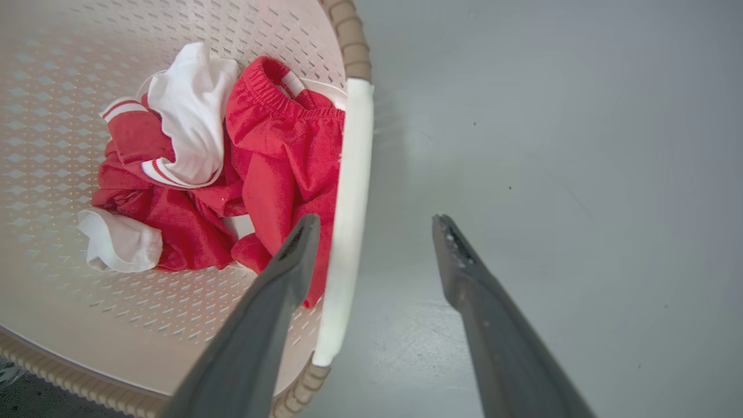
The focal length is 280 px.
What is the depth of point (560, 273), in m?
0.271
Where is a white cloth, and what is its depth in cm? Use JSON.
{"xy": [125, 244], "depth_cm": 21.7}
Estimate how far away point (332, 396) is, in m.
0.322
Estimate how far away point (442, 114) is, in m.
0.269
